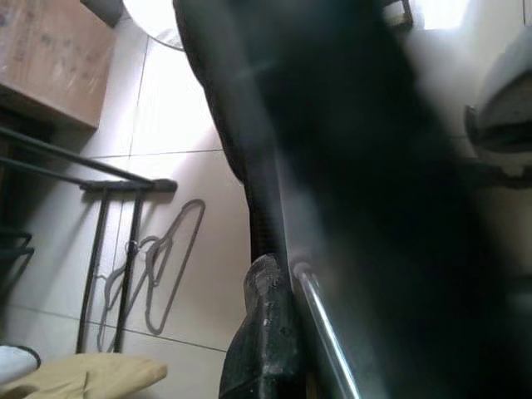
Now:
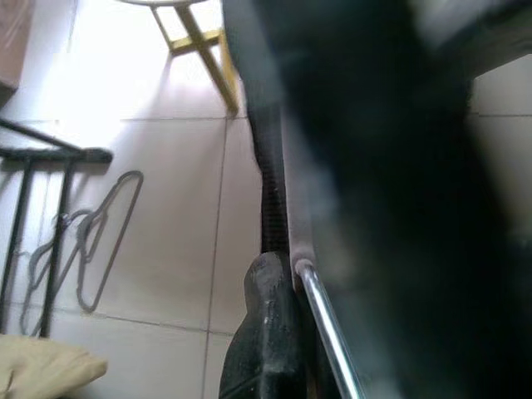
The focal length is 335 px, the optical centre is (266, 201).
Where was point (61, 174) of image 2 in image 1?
[133, 203]
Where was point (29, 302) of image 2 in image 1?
[105, 323]
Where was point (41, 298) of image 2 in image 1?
[114, 320]
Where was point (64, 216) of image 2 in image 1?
[134, 243]
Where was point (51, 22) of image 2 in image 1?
[125, 68]
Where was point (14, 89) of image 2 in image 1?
[94, 129]
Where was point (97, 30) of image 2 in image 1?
[164, 71]
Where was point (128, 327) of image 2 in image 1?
[191, 350]
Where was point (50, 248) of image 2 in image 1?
[122, 273]
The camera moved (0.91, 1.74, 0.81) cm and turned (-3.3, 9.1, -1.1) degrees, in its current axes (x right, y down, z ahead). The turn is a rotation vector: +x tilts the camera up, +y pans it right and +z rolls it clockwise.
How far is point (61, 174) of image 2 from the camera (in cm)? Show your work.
Same point in image 1: (133, 203)
Lens distortion: small
Without the rotation = (133, 203) rotated by (3.3, -9.1, 1.1) degrees = (67, 180)
Disparity in x = 67 - 61 = 6 px, too small to triangulate
Depth: about 93.1 cm
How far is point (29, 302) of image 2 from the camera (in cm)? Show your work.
Same point in image 1: (105, 323)
Lens distortion: small
Without the rotation = (105, 323) rotated by (3.3, -9.1, 1.1) degrees = (35, 308)
Disparity in x = 35 - 29 = 6 px, too small to triangulate
Depth: about 87.9 cm
